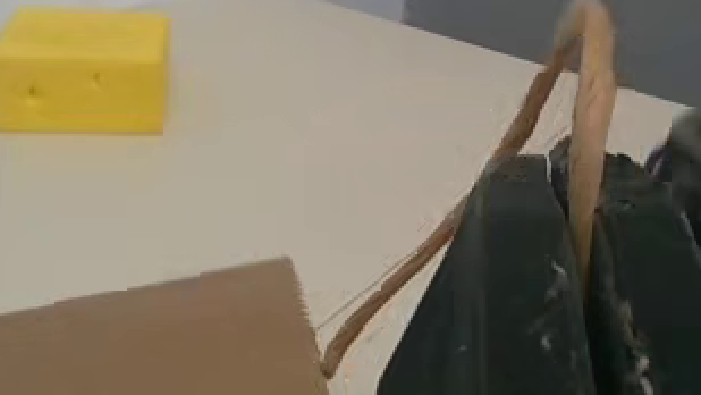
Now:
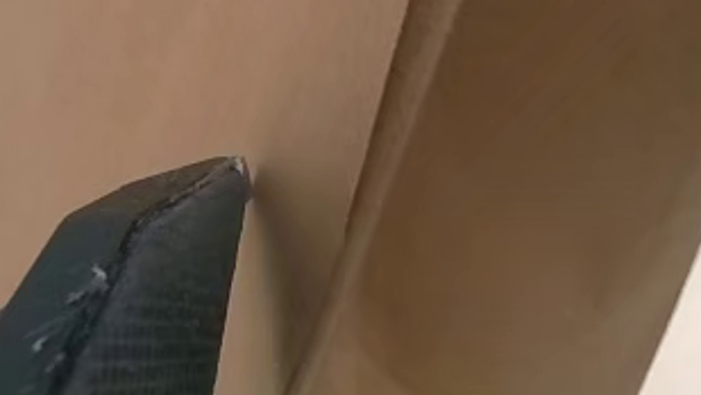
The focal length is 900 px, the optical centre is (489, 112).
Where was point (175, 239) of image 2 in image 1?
on the gripper
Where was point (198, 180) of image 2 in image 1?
on the gripper
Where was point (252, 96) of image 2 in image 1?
out of view
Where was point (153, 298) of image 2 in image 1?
on the gripper
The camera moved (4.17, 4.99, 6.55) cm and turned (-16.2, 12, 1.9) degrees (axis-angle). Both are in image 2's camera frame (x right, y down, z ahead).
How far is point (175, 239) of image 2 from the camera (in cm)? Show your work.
Same point in image 1: it moves with the camera, so can't triangulate
Depth: about 7.8 cm
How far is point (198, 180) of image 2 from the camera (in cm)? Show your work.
Same point in image 1: it moves with the camera, so can't triangulate
Depth: about 8.4 cm
